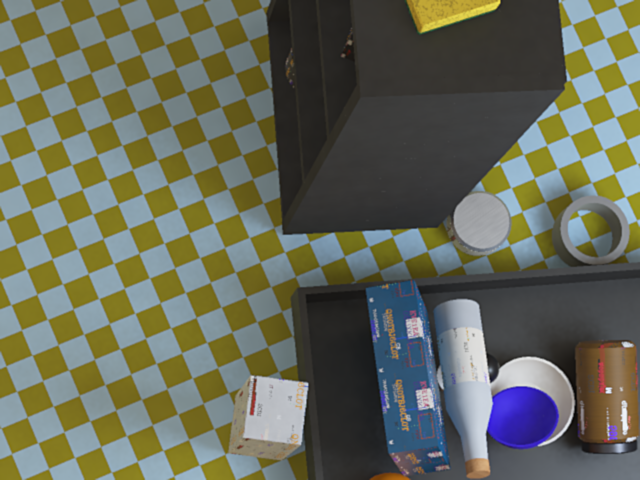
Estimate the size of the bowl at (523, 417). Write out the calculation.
True span ≈ 8.9 cm
Edges: (490, 412), (556, 423)
Span in pixels = √((556 - 490)² + (423 - 412)²) = 67 px
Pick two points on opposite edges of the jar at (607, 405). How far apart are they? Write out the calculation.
True span ≈ 14.9 cm
Edges: (605, 340), (609, 453)
Span in pixels = √((609 - 605)² + (453 - 340)²) = 113 px
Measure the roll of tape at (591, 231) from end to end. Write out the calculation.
True span ≈ 10.3 cm
Edges: (552, 231), (628, 231)
Span in pixels = 628 - 552 = 76 px
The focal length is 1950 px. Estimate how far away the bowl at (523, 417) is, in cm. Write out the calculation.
Depth = focal length · true span / span in pixels = 1950 · 8.9 / 67 = 259.0 cm
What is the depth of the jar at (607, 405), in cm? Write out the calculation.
Depth = focal length · true span / span in pixels = 1950 · 14.9 / 113 = 257.1 cm
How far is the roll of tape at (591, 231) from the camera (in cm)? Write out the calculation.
Depth = focal length · true span / span in pixels = 1950 · 10.3 / 76 = 264.3 cm
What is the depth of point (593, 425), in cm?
256.7
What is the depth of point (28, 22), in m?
2.65
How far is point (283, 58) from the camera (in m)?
2.67
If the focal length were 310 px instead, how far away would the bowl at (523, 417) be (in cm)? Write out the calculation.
Depth = focal length · true span / span in pixels = 310 · 8.9 / 67 = 41.2 cm
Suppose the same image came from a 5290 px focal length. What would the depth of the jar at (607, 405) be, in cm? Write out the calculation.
Depth = focal length · true span / span in pixels = 5290 · 14.9 / 113 = 697.5 cm
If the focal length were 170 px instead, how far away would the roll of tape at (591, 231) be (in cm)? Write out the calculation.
Depth = focal length · true span / span in pixels = 170 · 10.3 / 76 = 23.0 cm
